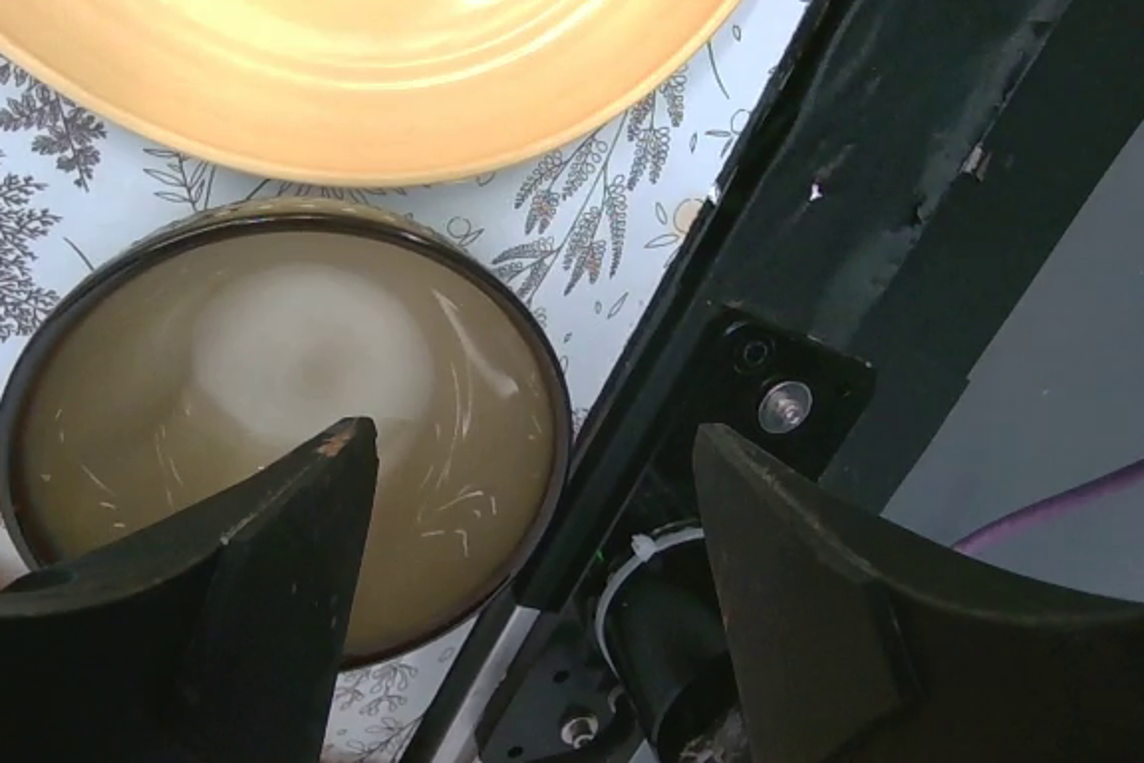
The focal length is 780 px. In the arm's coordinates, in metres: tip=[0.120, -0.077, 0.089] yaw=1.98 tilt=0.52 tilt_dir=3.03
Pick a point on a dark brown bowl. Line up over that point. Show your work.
Dark brown bowl: pixel (281, 213)
Where the gripper would land: (498, 372)
Offset right in the image ≈ -0.041 m
Offset up in the image ≈ 0.043 m
Image right, in the arm's axes = (cos(yaw), sin(yaw)) = (cos(1.98), sin(1.98)) = (-0.398, 0.917)
Image up, in the arm's axes = (-sin(yaw), cos(yaw)) = (-0.917, -0.398)
Move = offset right * image right + offset up * image up = -0.041 * (-0.398, 0.917) + 0.043 * (-0.917, -0.398) = (-0.023, -0.055) m
New position = tip + move = (0.120, -0.077) + (-0.023, -0.055) = (0.097, -0.132) m
Length of the move = sqrt((-0.023)^2 + (-0.055)^2) = 0.060 m
Lined up before moving (within 0.02 m)? 0.060 >= 0.02, so no
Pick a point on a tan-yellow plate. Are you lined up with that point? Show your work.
Tan-yellow plate: pixel (314, 20)
Where the gripper would land: (498, 372)
Offset right in the image ≈ -0.032 m
Offset up in the image ≈ 0.073 m
Image right, in the arm's axes = (cos(yaw), sin(yaw)) = (cos(1.98), sin(1.98)) = (-0.398, 0.917)
Image up, in the arm's axes = (-sin(yaw), cos(yaw)) = (-0.917, -0.398)
Move = offset right * image right + offset up * image up = -0.032 * (-0.398, 0.917) + 0.073 * (-0.917, -0.398) = (-0.054, -0.058) m
New position = tip + move = (0.120, -0.077) + (-0.054, -0.058) = (0.066, -0.135) m
Length of the move = sqrt((-0.054)^2 + (-0.058)^2) = 0.079 m
Lined up (within 0.02 m)? 0.079 >= 0.02, so no
